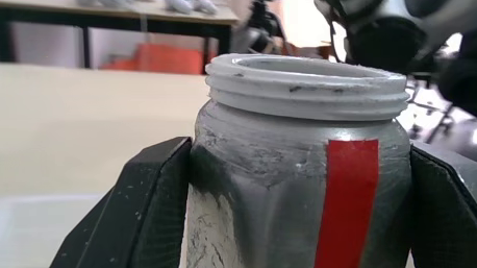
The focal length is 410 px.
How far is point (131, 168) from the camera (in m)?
0.08
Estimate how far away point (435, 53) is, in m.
0.39
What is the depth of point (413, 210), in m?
0.08
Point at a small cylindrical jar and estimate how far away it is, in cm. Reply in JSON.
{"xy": [300, 217], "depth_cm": 7.4}
